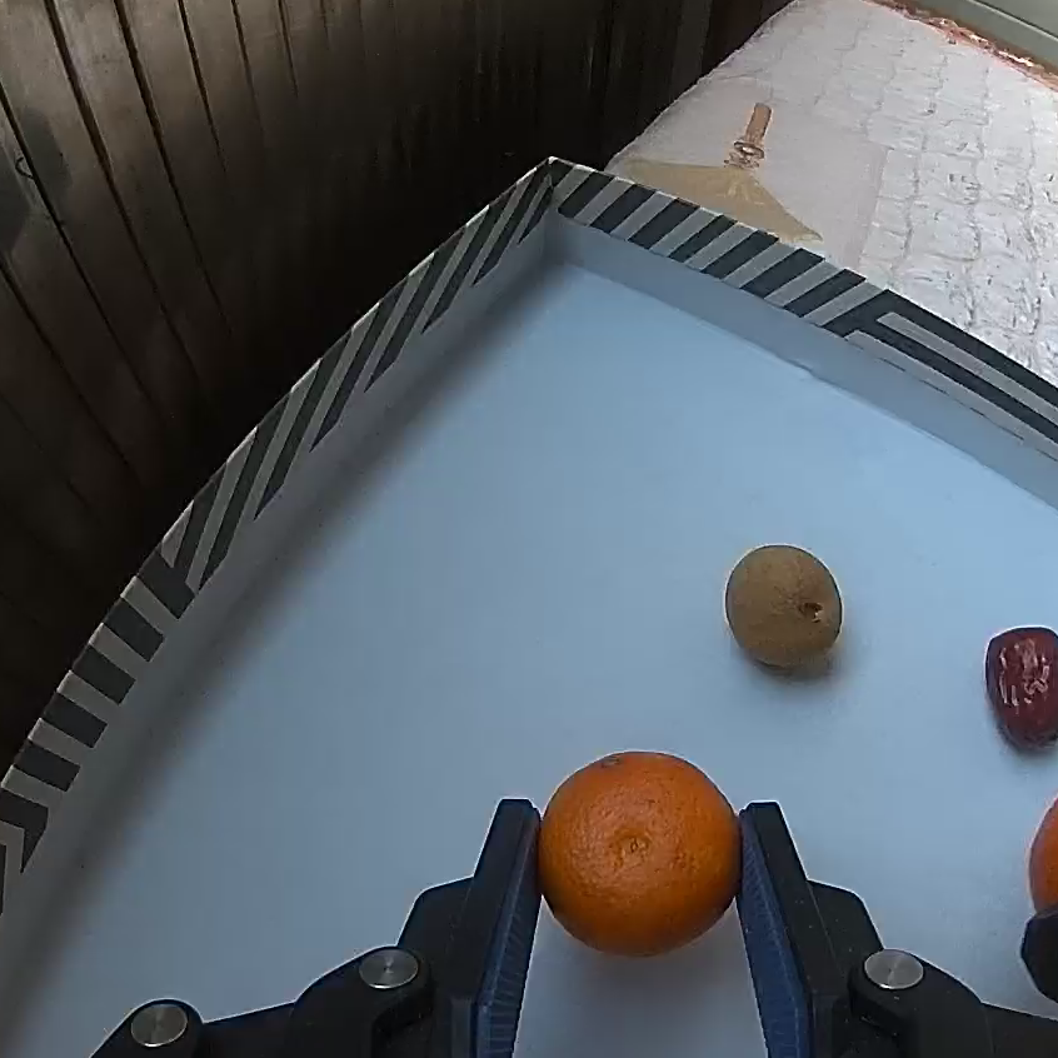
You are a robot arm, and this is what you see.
Tell me if the tan round fruit near [783, 608] is wider than 1.3cm. (Y/N) Answer: Y
Not the pixel distance, the real one: how far is the orange tangerine near [639, 851] from the red date near [1029, 685]? Answer: approx. 10.1cm
For my depth test, please say which of the red date near [1029, 685] and the orange tangerine near [639, 851] is the farther object. Answer: the red date
